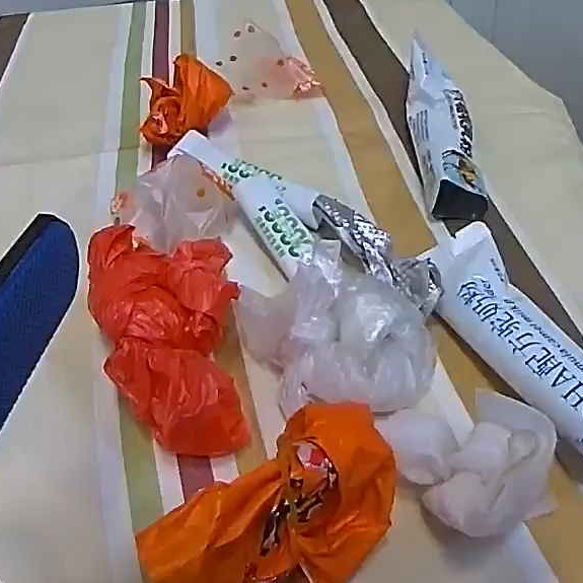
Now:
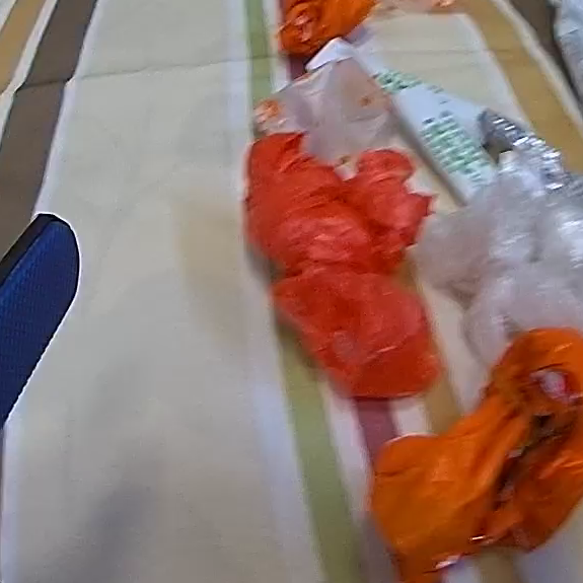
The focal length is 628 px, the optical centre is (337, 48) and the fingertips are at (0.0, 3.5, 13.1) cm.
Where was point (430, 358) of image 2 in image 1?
[237, 423]
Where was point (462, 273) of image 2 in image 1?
[273, 349]
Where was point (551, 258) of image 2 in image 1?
[348, 338]
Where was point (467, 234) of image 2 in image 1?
[278, 315]
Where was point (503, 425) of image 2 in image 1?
[264, 484]
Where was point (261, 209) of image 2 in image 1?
[94, 292]
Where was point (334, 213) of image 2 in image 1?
[151, 297]
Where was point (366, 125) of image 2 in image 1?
[201, 215]
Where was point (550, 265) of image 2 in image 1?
[347, 344]
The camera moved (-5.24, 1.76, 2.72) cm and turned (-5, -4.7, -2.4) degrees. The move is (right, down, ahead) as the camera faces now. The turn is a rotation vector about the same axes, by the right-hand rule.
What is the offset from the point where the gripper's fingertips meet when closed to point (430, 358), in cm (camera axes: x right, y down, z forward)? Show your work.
Match in image 1: (237, 423)
Lens distortion: too large to triangulate
Depth ~ 17.2 cm
Right of the camera ~ 2.8 cm
Down from the camera ~ 9.4 cm
Offset = (right, down, depth) - fingertips = (2.8, 9.4, 17.2) - (0.0, 3.5, 13.1) = (2.8, 5.9, 4.1) cm
Between the fingers? no
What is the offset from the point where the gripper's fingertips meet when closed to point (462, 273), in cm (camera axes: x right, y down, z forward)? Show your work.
Match in image 1: (273, 349)
Lens distortion: too large to triangulate
Depth ~ 20.1 cm
Right of the camera ~ 4.3 cm
Down from the camera ~ 7.7 cm
Offset = (right, down, depth) - fingertips = (4.3, 7.7, 20.1) - (0.0, 3.5, 13.1) = (4.3, 4.2, 7.0) cm
Between the fingers? no
